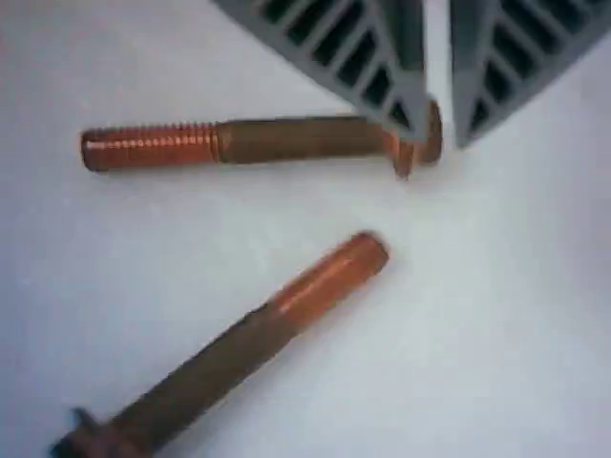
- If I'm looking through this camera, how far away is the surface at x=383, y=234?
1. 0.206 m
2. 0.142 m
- 1.
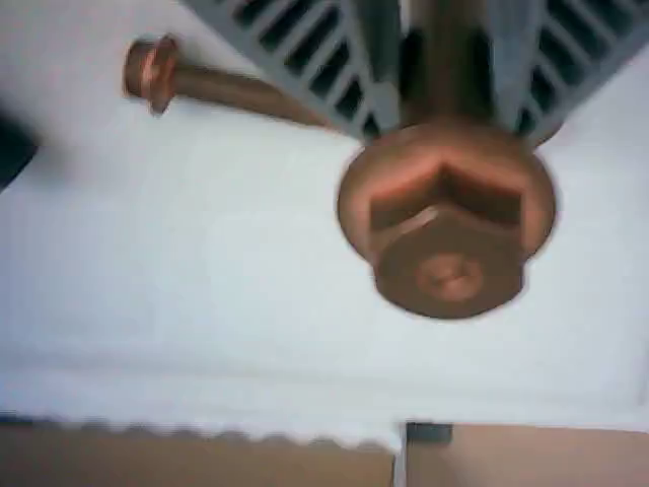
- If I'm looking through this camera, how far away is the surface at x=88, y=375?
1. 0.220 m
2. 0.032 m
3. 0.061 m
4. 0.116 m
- 1.
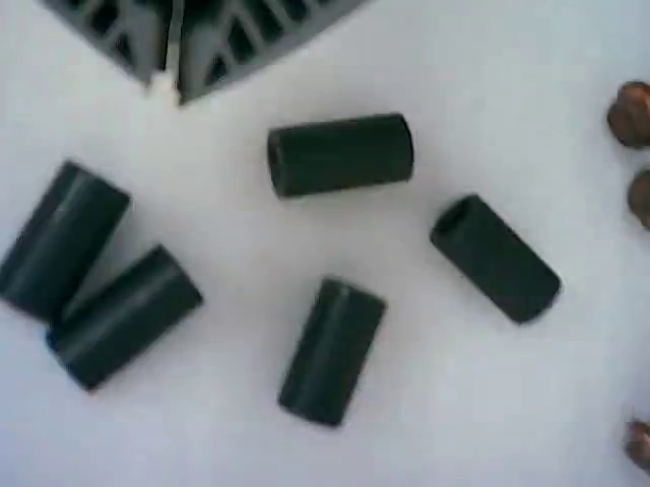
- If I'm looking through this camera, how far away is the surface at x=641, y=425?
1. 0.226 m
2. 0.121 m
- 1.
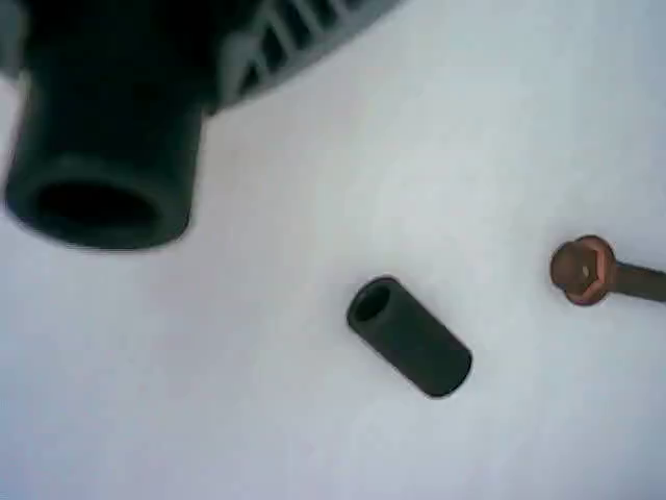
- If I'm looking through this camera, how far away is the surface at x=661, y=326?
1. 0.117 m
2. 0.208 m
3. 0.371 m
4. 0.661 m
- 2.
